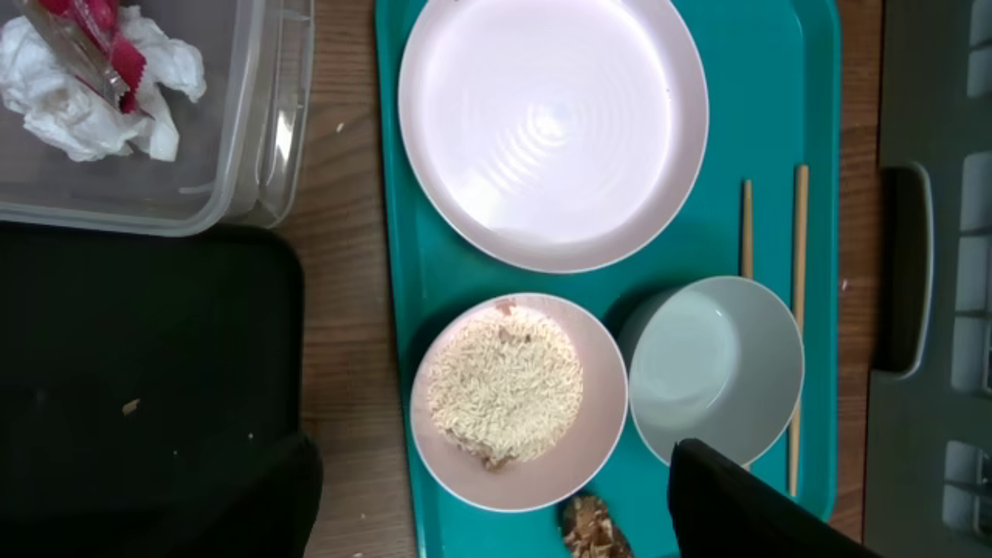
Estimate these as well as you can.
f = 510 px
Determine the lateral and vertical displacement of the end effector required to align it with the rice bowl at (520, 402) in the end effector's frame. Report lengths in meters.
right by 0.014 and down by 0.125
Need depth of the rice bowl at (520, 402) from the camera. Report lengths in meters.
0.300
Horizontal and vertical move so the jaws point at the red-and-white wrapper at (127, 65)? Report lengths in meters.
left by 0.141 and up by 0.062
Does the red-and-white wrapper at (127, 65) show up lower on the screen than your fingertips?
no
